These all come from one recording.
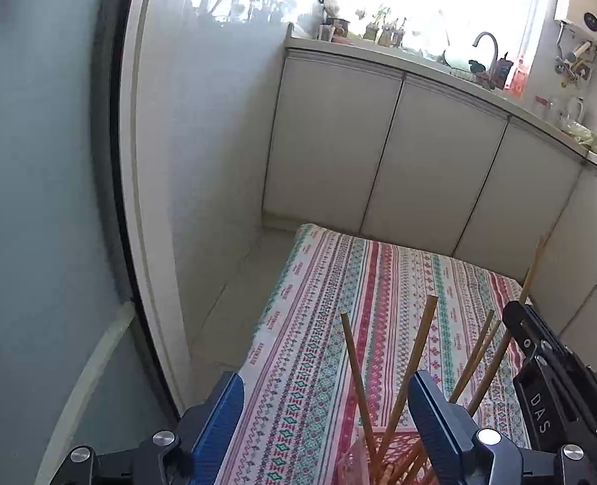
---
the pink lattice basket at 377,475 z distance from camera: 203 mm.
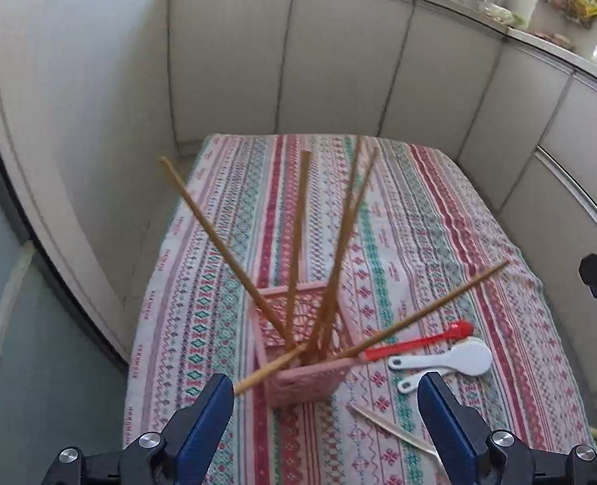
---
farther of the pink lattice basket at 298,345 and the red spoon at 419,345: The red spoon.
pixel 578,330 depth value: 594 mm.
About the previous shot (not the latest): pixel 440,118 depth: 936 mm.
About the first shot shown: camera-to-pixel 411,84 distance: 903 mm.
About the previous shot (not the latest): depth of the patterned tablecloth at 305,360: 402 mm.
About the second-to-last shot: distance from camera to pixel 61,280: 174 mm.
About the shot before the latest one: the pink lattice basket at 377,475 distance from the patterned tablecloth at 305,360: 210 mm.
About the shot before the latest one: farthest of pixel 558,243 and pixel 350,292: Pixel 558,243.
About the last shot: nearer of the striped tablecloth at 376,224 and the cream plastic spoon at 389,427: The cream plastic spoon.
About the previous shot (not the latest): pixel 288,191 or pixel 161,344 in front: Pixel 161,344.
